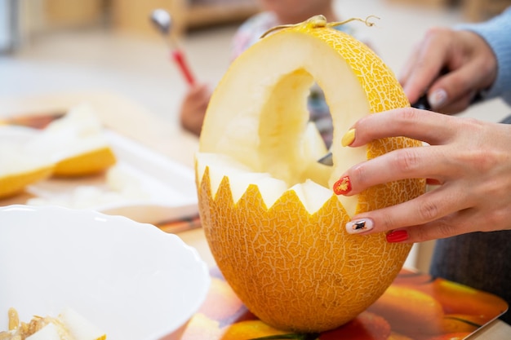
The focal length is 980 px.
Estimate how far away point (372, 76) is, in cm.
69.2
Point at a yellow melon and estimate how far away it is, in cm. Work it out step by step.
Location: (291, 185)
Endpoints: (295, 26), (300, 329)
Span in the image = √((300 − 295)² + (329 − 26)²) = 303 px
True span ≈ 21.9 cm
Depth = focal length × true span / span in the image = 980 × 21.9 / 303 = 70.8 cm
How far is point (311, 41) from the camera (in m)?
0.70
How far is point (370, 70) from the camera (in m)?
0.69
